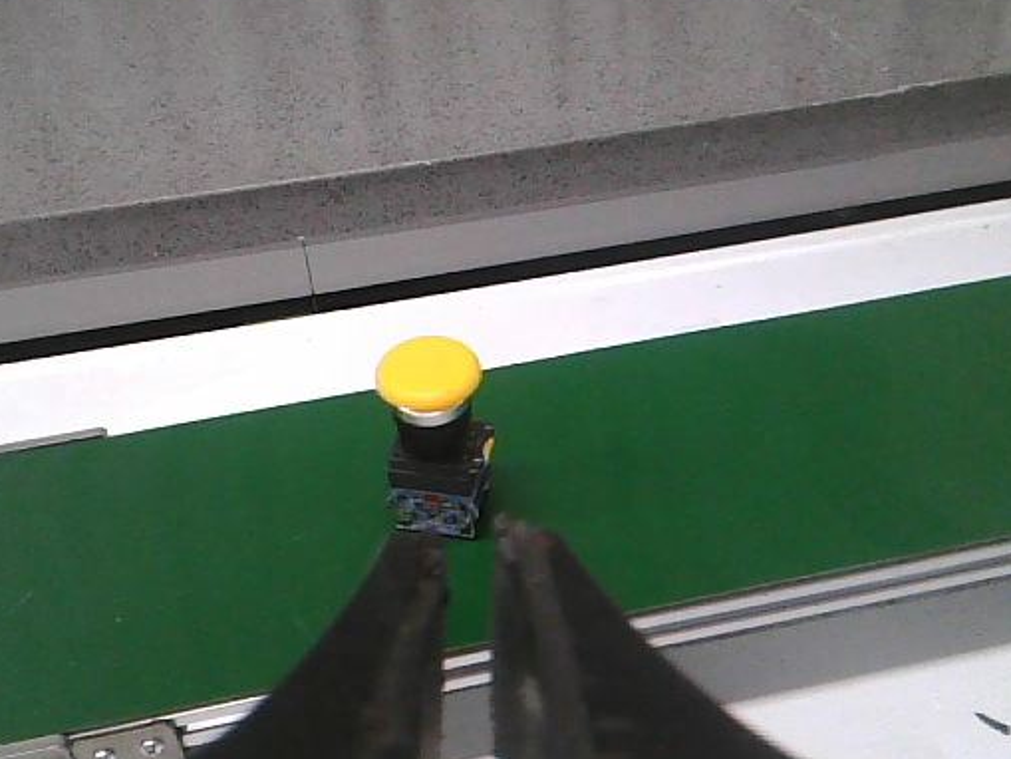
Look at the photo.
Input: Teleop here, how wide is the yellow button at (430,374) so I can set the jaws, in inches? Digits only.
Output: 1.4
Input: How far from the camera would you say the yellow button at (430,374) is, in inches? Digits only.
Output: 13.2
